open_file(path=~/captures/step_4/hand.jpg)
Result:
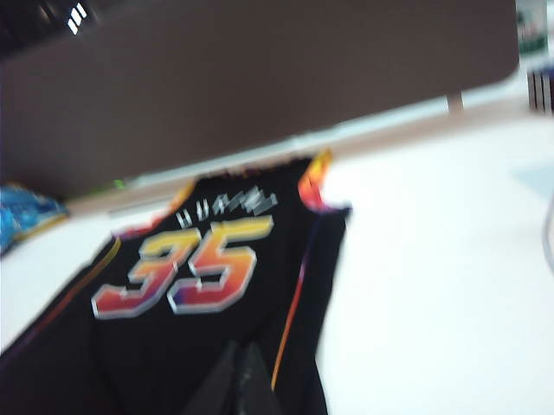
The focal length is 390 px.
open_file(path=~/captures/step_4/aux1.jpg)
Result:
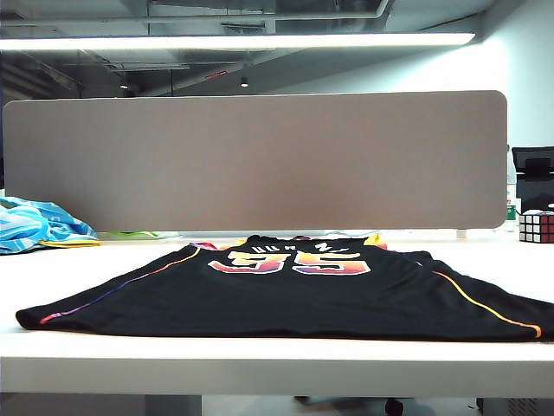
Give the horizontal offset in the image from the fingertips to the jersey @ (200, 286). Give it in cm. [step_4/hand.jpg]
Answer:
Should be 10 centimeters left.
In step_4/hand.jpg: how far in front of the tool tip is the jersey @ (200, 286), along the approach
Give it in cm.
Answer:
29 centimeters from the fingertips.
